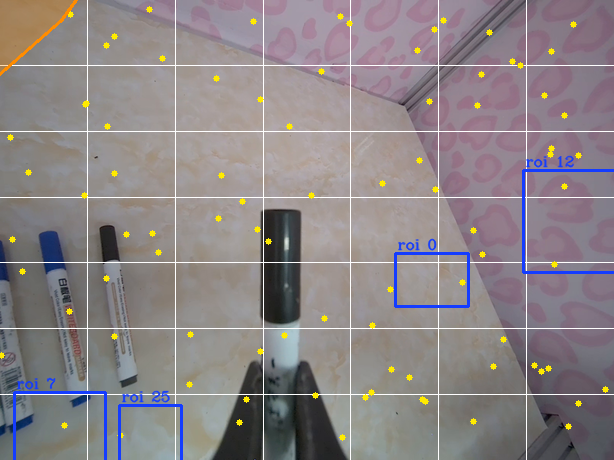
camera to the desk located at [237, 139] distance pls 37.5 cm.
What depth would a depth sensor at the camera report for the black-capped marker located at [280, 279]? 8.2 cm.
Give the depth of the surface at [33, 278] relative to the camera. 19.5 cm.
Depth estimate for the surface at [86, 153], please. 25.3 cm.
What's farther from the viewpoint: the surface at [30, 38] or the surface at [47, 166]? The surface at [30, 38].
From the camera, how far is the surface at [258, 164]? 37.8 cm.
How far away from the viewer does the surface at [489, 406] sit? 45.7 cm.
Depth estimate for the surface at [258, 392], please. 7.5 cm.
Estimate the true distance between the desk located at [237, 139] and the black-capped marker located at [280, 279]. 33.8 cm.
